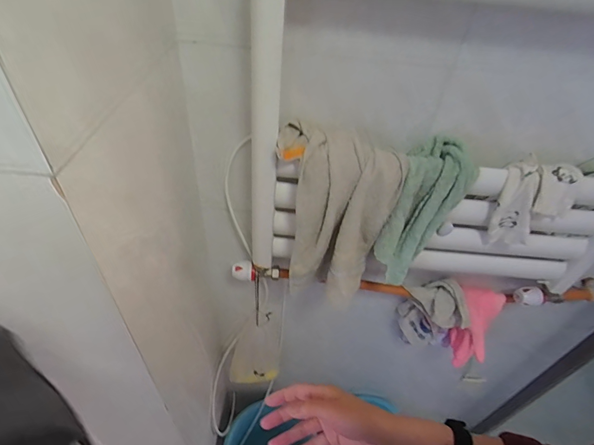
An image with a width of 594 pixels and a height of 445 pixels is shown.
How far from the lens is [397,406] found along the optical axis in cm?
127.4

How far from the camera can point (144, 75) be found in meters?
0.402

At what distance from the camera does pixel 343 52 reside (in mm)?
528

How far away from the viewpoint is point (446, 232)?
64.8cm

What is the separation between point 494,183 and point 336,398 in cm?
41.1

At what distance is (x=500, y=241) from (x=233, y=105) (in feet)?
1.679

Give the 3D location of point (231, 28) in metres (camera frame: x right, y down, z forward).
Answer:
(-0.088, -0.258, 0.482)

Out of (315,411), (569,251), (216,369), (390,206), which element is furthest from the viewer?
(216,369)

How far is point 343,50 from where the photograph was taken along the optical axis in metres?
0.527

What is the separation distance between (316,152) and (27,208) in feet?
1.129

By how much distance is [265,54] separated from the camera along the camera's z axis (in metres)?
0.442

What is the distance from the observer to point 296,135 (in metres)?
0.535

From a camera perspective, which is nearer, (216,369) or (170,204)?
(170,204)

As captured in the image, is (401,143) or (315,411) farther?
(401,143)

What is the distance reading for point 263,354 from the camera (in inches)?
39.22

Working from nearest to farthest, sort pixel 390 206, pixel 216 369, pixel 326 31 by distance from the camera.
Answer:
pixel 326 31 → pixel 390 206 → pixel 216 369

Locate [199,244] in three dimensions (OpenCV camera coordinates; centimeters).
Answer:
(-20.2, 4.7, 75.3)

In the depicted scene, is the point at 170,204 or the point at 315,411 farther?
the point at 170,204

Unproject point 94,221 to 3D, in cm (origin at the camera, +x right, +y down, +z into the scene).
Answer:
(-18.3, -0.1, 32.7)

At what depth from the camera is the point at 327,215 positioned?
0.565 meters

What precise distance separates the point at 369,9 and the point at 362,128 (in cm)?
16.2

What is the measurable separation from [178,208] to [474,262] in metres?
0.564

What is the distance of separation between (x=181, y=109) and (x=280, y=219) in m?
0.241
